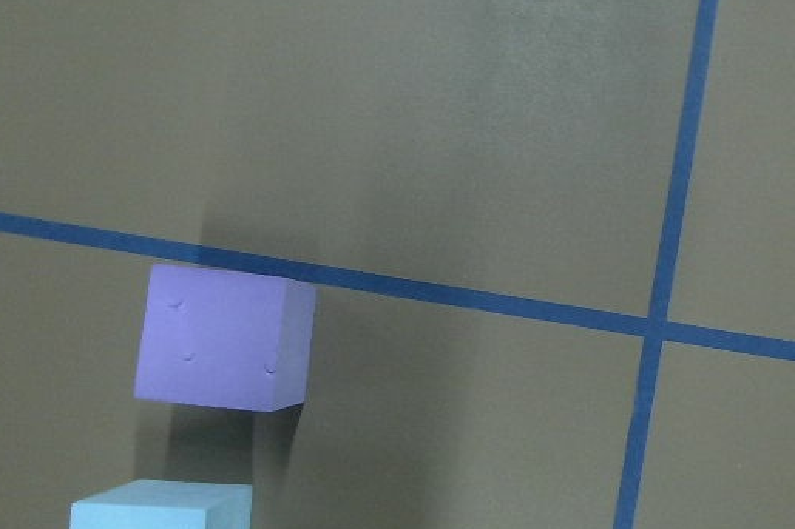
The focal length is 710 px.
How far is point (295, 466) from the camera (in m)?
0.371
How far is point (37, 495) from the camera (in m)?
0.370
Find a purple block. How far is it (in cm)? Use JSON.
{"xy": [224, 333], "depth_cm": 31.5}
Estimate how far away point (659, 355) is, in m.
0.373
